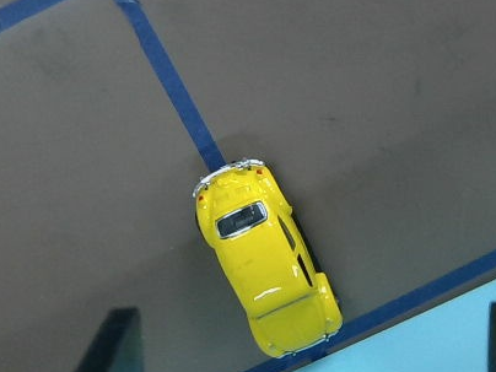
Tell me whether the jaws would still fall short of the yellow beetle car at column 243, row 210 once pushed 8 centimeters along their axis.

yes

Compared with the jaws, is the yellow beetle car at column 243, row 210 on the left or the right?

The side of the gripper that the yellow beetle car at column 243, row 210 is on is the left.

